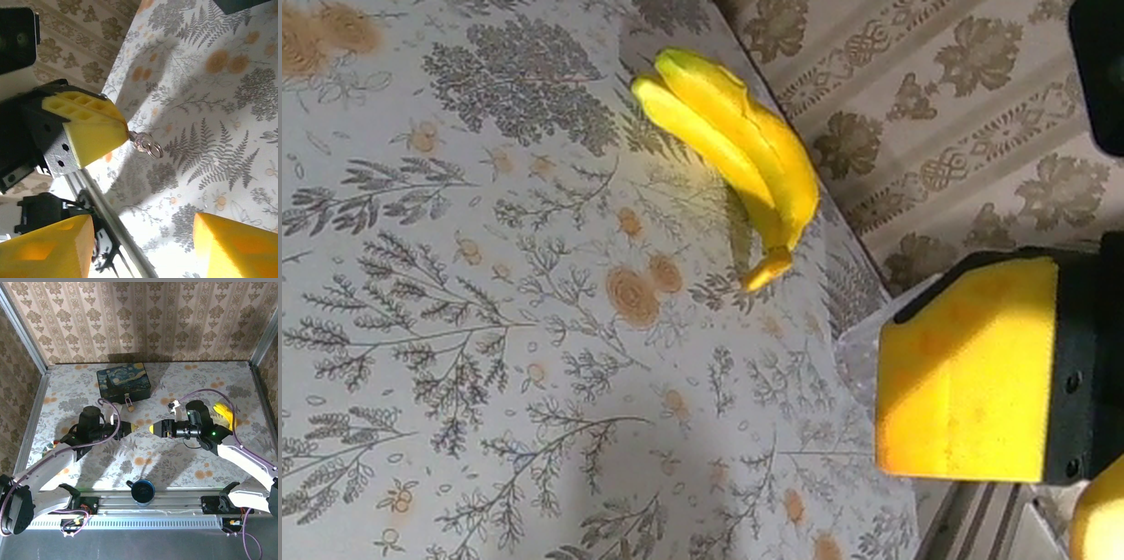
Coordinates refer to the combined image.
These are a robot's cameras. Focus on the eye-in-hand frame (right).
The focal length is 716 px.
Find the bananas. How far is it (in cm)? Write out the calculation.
Position in the image: (734, 140)
Opposite edges: (676, 48), (794, 251)
Apparent span = sqrt((794 - 676)**2 + (251 - 48)**2) = 235 px
Physical span ~ 15.9 cm
Distance from the camera = focal length * physical span / apparent span = 716 * 15.9 / 235 = 48.4 cm
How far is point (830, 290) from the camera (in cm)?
59.5
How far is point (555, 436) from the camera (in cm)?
33.7
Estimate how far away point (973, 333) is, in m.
0.160
